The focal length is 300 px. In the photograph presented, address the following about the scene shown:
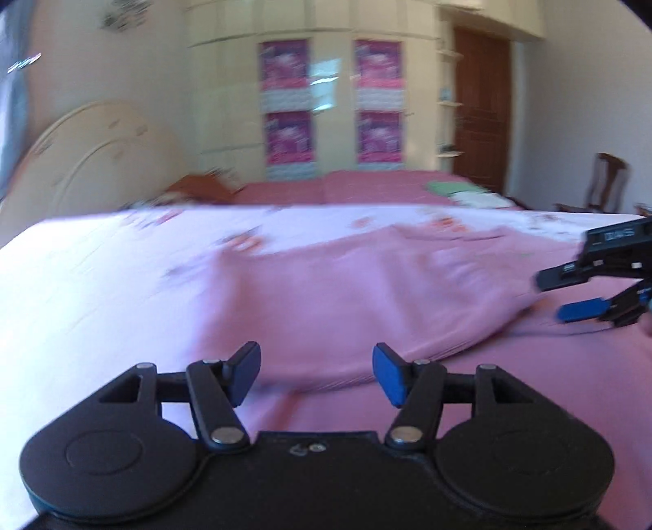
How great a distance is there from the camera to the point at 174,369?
20.2 centimetres

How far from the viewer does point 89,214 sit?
0.93m

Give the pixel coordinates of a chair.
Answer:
(607,179)

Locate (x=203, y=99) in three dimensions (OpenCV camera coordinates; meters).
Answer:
(-0.908, -1.403, 1.987)

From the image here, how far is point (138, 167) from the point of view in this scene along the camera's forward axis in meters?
1.29

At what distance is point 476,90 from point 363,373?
11.069 ft

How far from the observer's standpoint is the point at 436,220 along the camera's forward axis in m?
0.43

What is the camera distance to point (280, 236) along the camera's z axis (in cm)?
39.9

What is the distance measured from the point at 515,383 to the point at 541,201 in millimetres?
3439

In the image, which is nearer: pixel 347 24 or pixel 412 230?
pixel 412 230

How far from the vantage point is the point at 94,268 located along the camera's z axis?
1.087 ft

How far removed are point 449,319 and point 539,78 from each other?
346.3 cm

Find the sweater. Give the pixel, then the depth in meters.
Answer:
(367,294), 0.276 meters

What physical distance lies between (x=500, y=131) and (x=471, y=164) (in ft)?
1.84

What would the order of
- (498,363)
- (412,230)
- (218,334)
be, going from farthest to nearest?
(412,230) > (218,334) > (498,363)

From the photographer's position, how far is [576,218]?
1.500 feet

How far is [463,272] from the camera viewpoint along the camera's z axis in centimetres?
28.2

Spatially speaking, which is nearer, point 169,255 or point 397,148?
point 169,255

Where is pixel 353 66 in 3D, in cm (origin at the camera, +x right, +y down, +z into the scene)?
(27.2, -164.5, 195.0)
